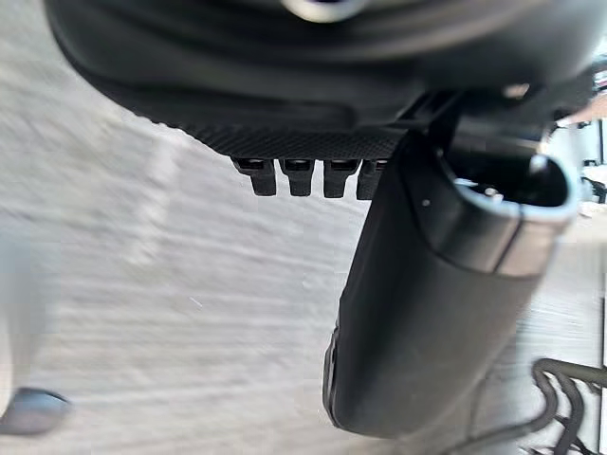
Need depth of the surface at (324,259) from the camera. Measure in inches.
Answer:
I'd estimate 31.3 inches.
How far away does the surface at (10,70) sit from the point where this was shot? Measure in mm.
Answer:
It's 425 millimetres away.
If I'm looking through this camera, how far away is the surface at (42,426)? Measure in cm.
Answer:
I'd estimate 44.4 centimetres.
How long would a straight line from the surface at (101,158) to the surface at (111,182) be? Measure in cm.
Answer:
~4.3 centimetres
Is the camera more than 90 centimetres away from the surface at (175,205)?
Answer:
No
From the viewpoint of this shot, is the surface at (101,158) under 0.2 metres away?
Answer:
No
